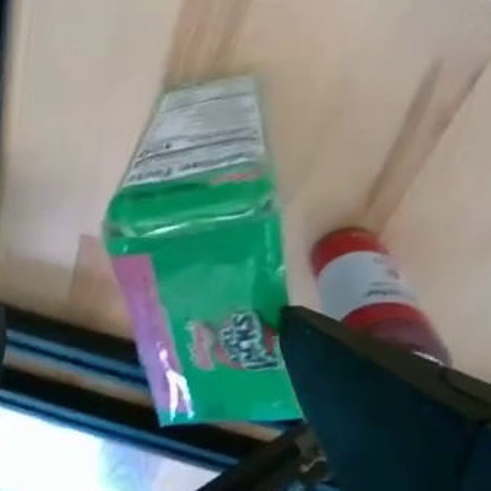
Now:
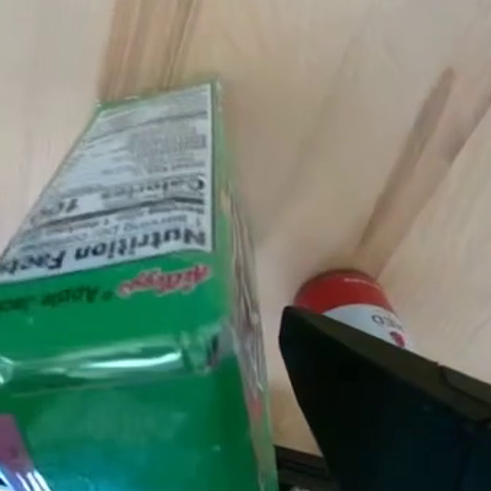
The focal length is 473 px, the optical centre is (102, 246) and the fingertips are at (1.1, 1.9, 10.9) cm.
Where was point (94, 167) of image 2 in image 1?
[178, 125]
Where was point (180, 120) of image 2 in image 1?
[233, 97]
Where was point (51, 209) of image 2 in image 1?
[152, 149]
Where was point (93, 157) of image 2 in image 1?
[174, 120]
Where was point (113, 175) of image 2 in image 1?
[193, 129]
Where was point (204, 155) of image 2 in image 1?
[255, 116]
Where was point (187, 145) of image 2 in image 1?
[242, 111]
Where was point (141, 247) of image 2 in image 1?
[220, 162]
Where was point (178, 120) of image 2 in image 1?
[231, 97]
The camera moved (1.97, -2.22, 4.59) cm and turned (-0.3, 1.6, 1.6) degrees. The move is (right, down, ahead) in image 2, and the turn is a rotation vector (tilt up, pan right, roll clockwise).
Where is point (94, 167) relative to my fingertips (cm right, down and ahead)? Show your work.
Match in image 1: (178, 125)
Lens distortion: small
With the camera's turn undone = (178, 125) rotated by (0.3, -1.6, -1.6) degrees = (161, 121)
Parallax in x = 161 - 94 = 67 px
Pixels from centre = 161 - 102 = 59 px
Depth = (focal length * move right - pixels from centre * move ahead) / parallax = (473 * 1.97 - 59 * 4.59) / 67 = (931.81 - 270.81) / 67 = 661 / 67 = 9.9 cm
Right of the camera = (x - centre x) * depth / focal length = (94 - 102) * 9.9 / 473 = -0.2 cm
Down from the camera = (y - centre y) * depth / focal length = (167 - 246) * 9.9 / 473 = -1.7 cm
From the fingertips = (right, down, depth) - fingertips = (-0.2, -1.7, 9.9) - (1.1, 1.9, 10.9) = (-1.3, -3.6, -1.0) cm
Would closing now pinch that exact spot? no
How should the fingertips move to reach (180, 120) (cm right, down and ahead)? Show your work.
Match in image 1: (233, 97)
Lens distortion: small
With the camera's turn undone = (233, 97) rotated by (0.3, -1.6, -1.6) degrees = (215, 92)
Parallax in x = 215 - 180 = 35 px
Pixels from centre = 215 - 102 = 113 px
Depth = (focal length * move right - pixels from centre * move ahead) / parallax = (473 * 1.97 - 113 * 4.59) / 35 = (931.81 - 518.67) / 35 = 413.14 / 35 = 11.8 cm
Right of the camera = (x - centre x) * depth / focal length = (180 - 102) * 11.8 / 473 = 1.9 cm
Down from the camera = (y - centre y) * depth / focal length = (120 - 246) * 11.8 / 473 = -3.1 cm
From the fingertips = (right, down, depth) - fingertips = (1.9, -3.1, 11.8) - (1.1, 1.9, 10.9) = (0.8, -5.0, 0.9) cm
Would closing now pinch that exact spot? no
